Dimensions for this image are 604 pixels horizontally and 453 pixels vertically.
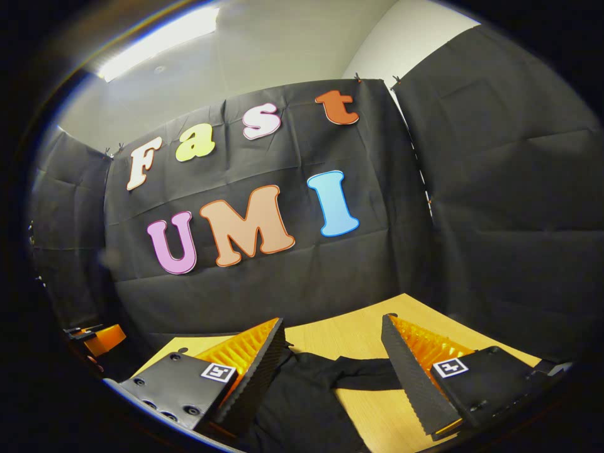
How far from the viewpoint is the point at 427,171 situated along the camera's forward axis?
0.791 m

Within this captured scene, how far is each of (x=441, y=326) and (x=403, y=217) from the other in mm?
539

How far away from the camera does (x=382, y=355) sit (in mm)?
389

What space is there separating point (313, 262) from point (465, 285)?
2.284ft

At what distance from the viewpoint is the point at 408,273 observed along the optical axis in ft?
2.602

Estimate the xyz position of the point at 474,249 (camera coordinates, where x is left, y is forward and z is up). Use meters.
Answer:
(-0.678, 0.613, -0.084)

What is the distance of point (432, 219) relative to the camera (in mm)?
818

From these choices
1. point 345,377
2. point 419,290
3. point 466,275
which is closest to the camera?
point 345,377

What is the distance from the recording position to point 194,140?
2.874 ft

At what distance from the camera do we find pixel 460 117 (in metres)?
0.506

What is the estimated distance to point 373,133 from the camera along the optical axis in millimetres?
829

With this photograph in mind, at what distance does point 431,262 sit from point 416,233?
0.178 m

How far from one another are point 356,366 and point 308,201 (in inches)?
26.79

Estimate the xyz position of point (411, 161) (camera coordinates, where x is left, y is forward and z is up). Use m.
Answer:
(-0.491, 0.826, 0.357)

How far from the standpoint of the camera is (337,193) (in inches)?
32.82

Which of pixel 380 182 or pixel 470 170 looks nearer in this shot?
pixel 470 170

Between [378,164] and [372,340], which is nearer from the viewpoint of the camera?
[372,340]

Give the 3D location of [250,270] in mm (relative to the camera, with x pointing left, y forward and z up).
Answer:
(212, 803, -197)

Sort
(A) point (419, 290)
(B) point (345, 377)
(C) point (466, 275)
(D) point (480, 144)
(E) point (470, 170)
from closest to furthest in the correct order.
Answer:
(B) point (345, 377)
(D) point (480, 144)
(E) point (470, 170)
(C) point (466, 275)
(A) point (419, 290)

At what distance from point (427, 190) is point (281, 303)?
2.825 ft

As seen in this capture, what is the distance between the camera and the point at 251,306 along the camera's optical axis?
78.1 cm

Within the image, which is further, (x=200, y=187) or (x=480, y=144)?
(x=200, y=187)

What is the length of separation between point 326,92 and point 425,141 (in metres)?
0.574
